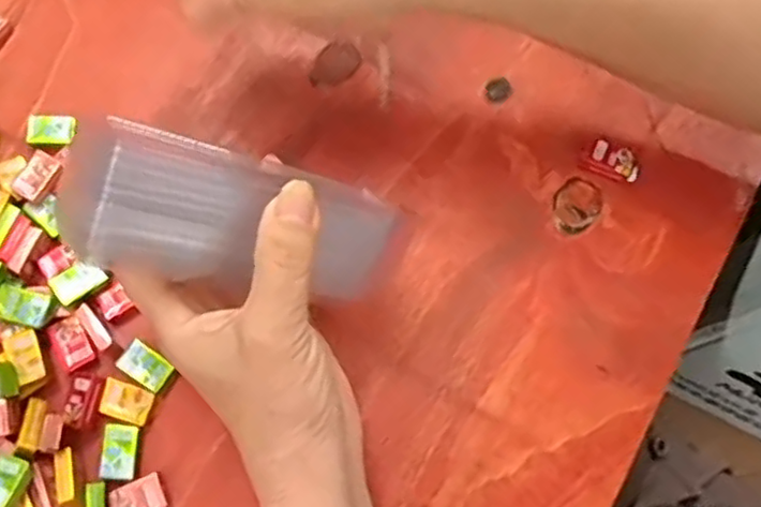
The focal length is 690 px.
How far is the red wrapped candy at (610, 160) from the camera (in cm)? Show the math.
Edge pixels: (582, 151), (640, 172)
Physical size ≈ 3.3 cm
Apparent size = sqrt((640 - 582)^2 + (172 - 151)^2) = 62 px
Depth = focal length * physical size / apparent size = 690 * 3.3 / 62 = 36.7 cm
